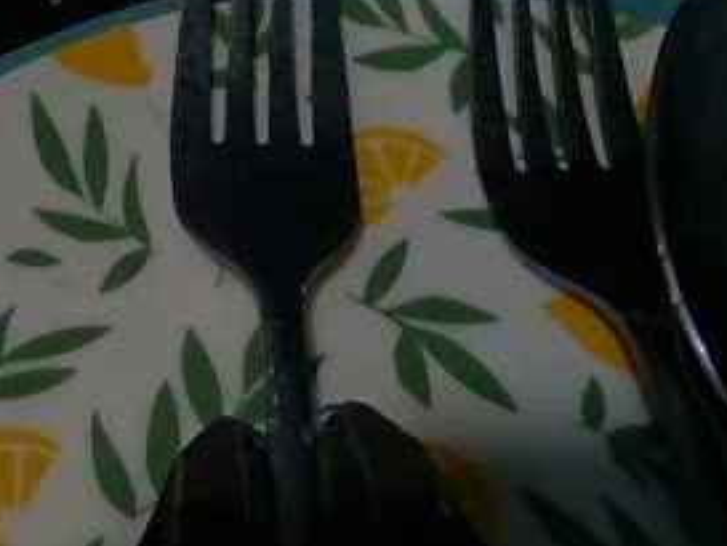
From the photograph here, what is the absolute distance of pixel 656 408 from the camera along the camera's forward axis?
12.6 cm

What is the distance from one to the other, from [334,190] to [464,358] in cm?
2.7

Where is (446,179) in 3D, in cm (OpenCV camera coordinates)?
(1.1, -1.2, 14.8)

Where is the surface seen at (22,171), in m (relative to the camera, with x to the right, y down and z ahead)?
(-0.046, -0.014, 0.141)

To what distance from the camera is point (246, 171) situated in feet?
0.454

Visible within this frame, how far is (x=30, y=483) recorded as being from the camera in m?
0.115

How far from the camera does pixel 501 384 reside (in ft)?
0.420

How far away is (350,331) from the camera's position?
132mm

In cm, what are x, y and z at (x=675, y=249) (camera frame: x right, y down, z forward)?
(3.6, -0.3, 13.2)

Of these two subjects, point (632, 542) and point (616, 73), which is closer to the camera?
point (632, 542)

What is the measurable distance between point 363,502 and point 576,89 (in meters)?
0.085

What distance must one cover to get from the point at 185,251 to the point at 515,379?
43 mm

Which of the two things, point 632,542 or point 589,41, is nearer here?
point 632,542

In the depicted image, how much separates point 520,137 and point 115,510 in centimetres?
7.5

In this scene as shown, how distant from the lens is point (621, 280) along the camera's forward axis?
0.444 ft

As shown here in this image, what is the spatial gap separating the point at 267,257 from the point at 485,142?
1.43 inches

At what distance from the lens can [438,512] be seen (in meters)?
0.087

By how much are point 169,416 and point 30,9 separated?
0.095 m

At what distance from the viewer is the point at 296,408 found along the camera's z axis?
0.396 ft

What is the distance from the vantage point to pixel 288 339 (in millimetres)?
127
